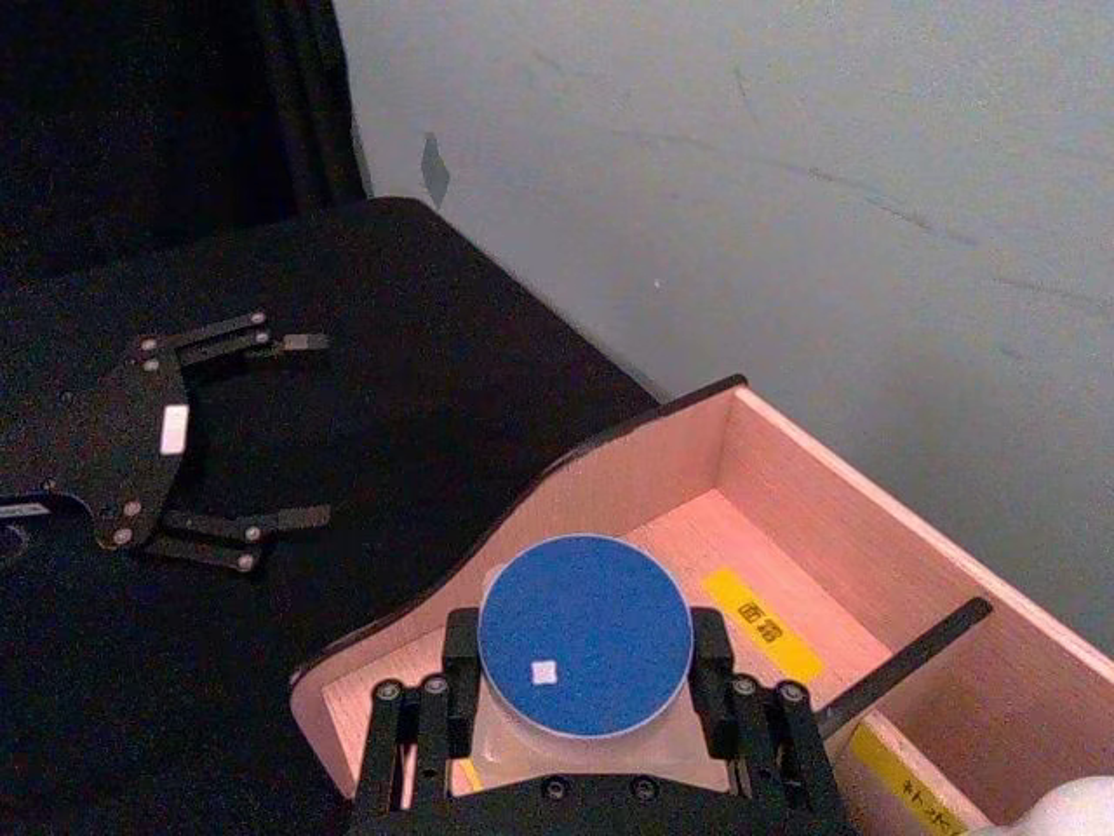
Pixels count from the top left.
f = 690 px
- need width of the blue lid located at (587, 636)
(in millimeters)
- It's about 46 millimeters across.
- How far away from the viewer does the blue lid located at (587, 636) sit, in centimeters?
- About 14.5 centimeters from the camera.
